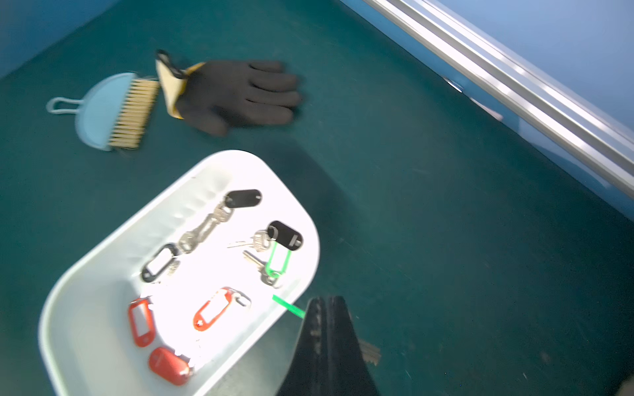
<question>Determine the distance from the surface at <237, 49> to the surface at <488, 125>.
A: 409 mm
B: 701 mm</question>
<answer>A</answer>
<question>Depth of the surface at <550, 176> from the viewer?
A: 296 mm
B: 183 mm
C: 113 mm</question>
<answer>A</answer>
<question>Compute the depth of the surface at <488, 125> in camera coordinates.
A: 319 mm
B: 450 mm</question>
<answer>A</answer>
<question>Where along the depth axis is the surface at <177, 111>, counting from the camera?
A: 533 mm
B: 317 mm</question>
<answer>B</answer>
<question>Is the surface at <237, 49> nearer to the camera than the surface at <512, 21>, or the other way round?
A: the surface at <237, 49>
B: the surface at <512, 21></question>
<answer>B</answer>
